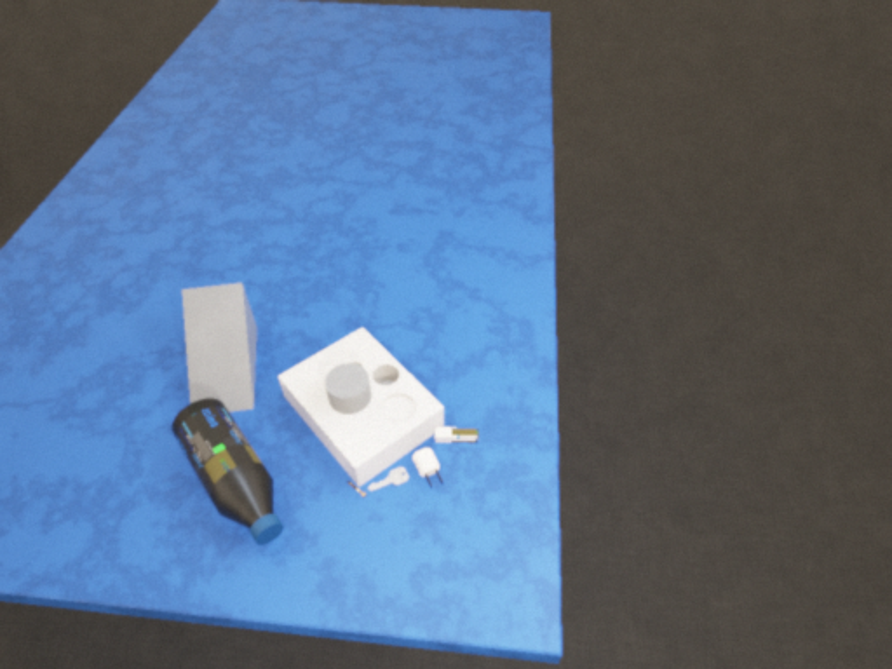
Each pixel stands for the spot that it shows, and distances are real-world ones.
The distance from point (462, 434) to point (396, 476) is 8.9 centimeters.
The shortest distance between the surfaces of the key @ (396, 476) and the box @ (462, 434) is 5.0 centimeters.
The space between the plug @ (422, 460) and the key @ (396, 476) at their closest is 1.3 centimeters.
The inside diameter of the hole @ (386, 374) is 3.3 centimeters.
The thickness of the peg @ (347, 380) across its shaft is 5.0 centimeters.
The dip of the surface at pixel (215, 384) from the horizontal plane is 32°.
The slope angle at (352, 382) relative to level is 0°.
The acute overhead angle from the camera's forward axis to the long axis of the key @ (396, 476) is 65°.
